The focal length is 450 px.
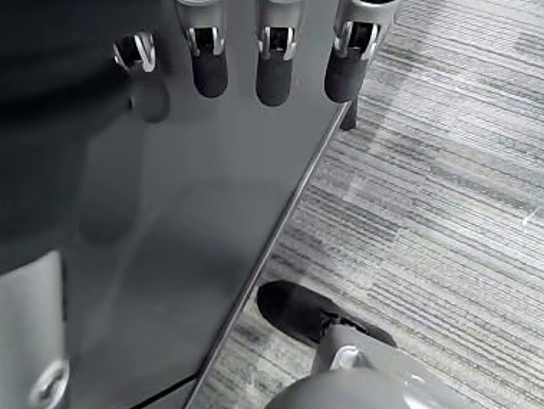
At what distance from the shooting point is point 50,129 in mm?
65

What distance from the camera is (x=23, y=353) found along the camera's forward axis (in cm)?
6.9

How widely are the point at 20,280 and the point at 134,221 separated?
160 millimetres

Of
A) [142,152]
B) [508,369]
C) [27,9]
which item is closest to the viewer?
[27,9]

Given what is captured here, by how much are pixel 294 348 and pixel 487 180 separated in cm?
34.0

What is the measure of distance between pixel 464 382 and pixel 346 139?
350 millimetres

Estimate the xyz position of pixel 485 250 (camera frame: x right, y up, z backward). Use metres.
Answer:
(0.271, -0.058, -0.605)

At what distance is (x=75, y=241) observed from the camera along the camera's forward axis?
0.629 feet

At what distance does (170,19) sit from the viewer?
0.182 meters

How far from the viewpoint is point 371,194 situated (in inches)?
25.60

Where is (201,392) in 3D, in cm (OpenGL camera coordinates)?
(-10.1, -26.6, -64.4)

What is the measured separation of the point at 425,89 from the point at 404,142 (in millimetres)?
84

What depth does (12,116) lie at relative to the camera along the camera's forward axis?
0.059m

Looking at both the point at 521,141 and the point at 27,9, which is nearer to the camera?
the point at 27,9

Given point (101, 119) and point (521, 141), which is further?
point (521, 141)

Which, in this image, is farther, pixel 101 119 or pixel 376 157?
pixel 376 157

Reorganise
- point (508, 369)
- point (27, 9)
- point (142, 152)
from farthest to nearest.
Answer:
1. point (508, 369)
2. point (142, 152)
3. point (27, 9)

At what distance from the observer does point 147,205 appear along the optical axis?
0.225 meters

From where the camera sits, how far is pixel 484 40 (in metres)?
0.664

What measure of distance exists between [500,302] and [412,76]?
32.8 centimetres

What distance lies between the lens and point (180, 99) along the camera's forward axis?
8.32 inches

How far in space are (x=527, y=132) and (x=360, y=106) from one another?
0.218 meters

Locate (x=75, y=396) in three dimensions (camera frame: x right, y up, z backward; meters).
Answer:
(-0.109, -0.106, -0.247)
